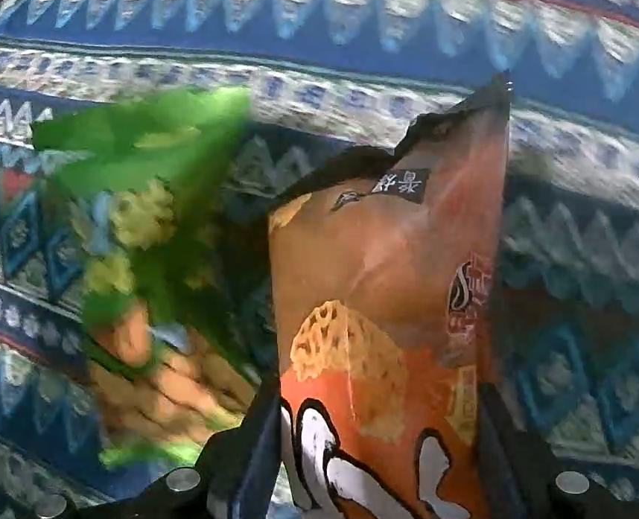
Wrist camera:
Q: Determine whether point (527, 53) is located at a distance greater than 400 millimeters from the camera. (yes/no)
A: no
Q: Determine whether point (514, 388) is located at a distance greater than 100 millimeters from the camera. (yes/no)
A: yes
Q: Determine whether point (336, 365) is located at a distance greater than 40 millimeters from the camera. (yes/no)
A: yes
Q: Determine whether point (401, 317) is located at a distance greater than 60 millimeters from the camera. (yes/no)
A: yes
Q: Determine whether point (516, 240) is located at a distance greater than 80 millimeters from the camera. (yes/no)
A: yes
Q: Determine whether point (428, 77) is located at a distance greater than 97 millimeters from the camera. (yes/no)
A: yes
